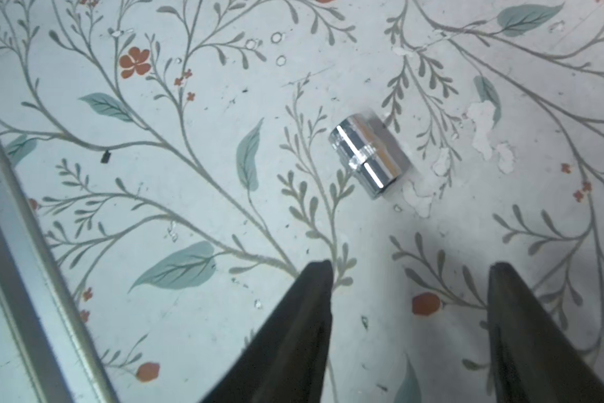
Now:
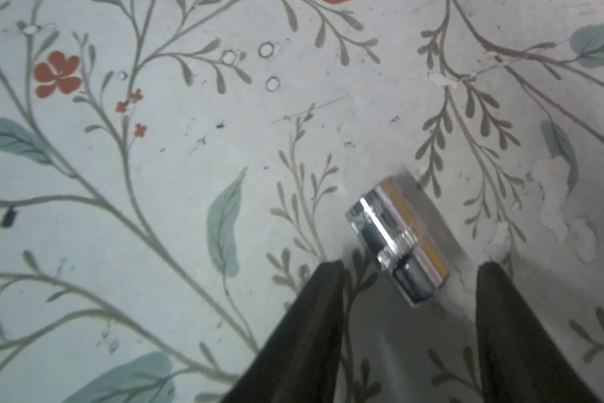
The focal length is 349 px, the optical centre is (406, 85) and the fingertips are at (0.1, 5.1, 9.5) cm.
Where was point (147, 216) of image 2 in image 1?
[196, 153]
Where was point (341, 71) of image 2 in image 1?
[329, 49]
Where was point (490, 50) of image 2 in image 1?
[437, 28]
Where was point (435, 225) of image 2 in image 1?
[394, 150]
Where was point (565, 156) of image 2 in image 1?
[492, 100]
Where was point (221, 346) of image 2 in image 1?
[246, 236]
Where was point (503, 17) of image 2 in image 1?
[447, 5]
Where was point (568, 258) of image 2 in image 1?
[492, 171]
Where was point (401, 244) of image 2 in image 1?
[364, 153]
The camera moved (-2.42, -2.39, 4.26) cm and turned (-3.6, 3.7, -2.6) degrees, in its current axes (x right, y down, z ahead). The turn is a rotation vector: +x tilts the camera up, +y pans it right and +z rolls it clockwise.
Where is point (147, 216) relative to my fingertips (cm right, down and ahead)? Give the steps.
Match in image 1: (196, 153)
Lens distortion: small
Without the rotation = (196, 153) rotated by (3.6, -3.7, 2.6) degrees = (164, 122)
Disparity in y = 122 − 216 = -94 px
Pixels from centre = 122 − 85 = 37 px
Depth = (focal length × move down − pixels from centre × move ahead) / disparity = (349 × (-2.39) − 37 × 4.26) / (-94) = (-834.11 − 157.62) / (-94) = -991.73 / (-94) = 10.6 cm
Right of the camera ≈ -7.9 cm
Down from the camera ≈ 3.7 cm
Offset = (right, down, depth) − fingertips = (-7.9, 3.7, 10.6) − (0.1, 5.1, 9.5) = (-8.0, -1.4, 1.1) cm
Between the fingers? no
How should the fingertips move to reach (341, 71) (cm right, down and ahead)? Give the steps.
Match in image 1: (329, 49)
Lens distortion: small
Without the rotation = (329, 49) rotated by (3.6, -3.7, 2.6) degrees = (306, 22)
Disparity in y = 22 − 71 = -49 px
Pixels from centre = 22 − 85 = -63 px
Depth = (focal length × move down − pixels from centre × move ahead) / disparity = (349 × (-2.39) − (-63) × 4.26) / (-49) = (-834.11 − (-268.38)) / (-49) = -565.73 / (-49) = 11.5 cm
Right of the camera = (x − centre x) × depth / focal length = (341 − 406) × 11.5 / 349 = -2.1 cm
Down from the camera = (y − centre y) × depth / focal length = (71 − 85) × 11.5 / 349 = -0.5 cm
Offset = (right, down, depth) − fingertips = (-2.1, -0.5, 11.5) − (0.1, 5.1, 9.5) = (-2.2, -5.6, 2.0) cm
Between the fingers? no
